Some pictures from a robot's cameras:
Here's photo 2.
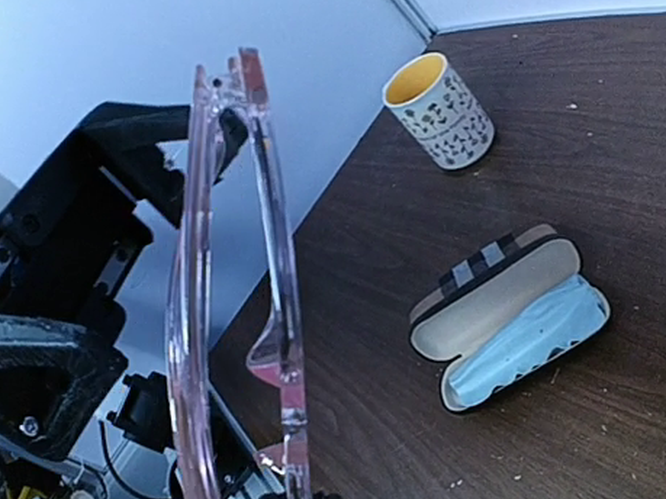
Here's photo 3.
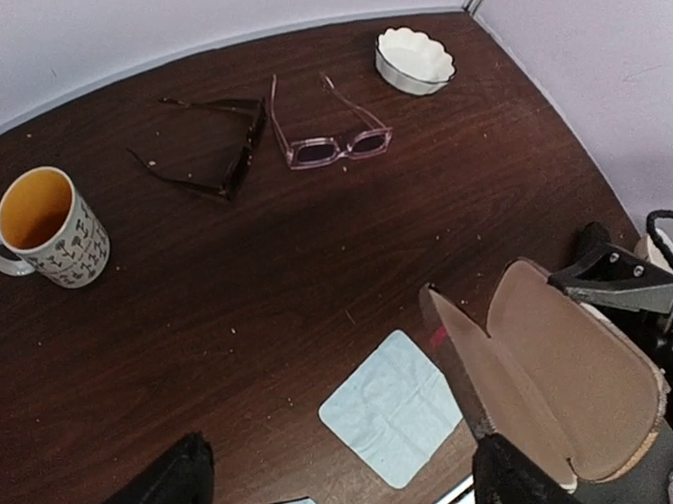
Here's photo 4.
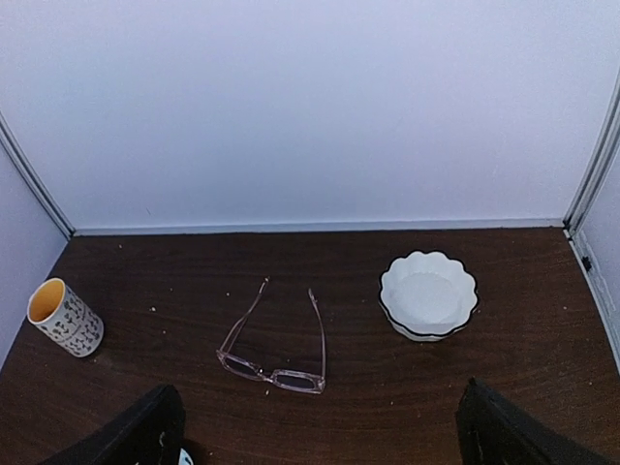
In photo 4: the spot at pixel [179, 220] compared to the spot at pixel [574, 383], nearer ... spot at pixel [574, 383]
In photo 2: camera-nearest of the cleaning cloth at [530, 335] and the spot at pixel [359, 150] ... cleaning cloth at [530, 335]
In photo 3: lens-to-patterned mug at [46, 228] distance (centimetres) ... 34.0
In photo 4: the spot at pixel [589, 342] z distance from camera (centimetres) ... 35.1
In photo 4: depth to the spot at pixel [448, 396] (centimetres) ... 35.4
